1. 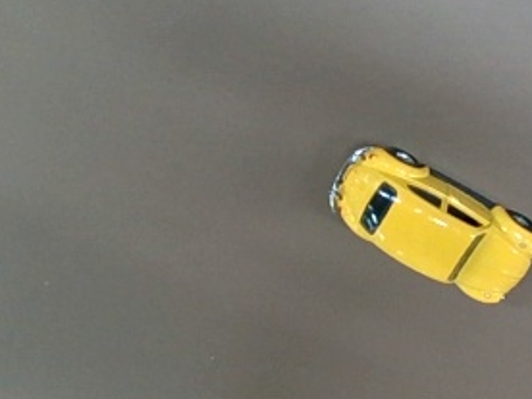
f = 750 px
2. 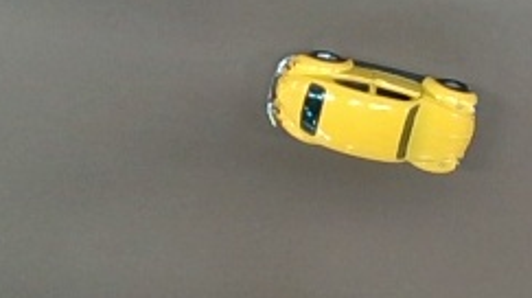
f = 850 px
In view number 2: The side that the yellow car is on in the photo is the right.
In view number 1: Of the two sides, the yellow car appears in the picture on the right.
